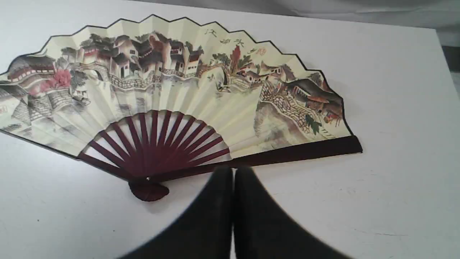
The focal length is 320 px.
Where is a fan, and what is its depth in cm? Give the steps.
Position in the image: (160, 98)
Endpoints: (19, 137), (308, 69)
Apparent size = √((308 − 19)² + (137 − 69)²) = 297 px
True size ≈ 45.9 cm
Distance = focal length × true size ÷ apparent size = 320 × 45.9 ÷ 297 = 49.5 cm
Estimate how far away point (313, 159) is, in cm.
48.0
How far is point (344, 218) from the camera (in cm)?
43.6
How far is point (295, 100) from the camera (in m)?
0.516
